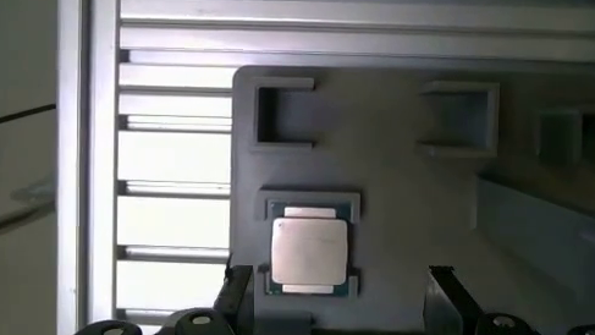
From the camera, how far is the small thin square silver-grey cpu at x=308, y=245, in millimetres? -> Around 268 millimetres.
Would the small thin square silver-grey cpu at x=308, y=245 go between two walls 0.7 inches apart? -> no
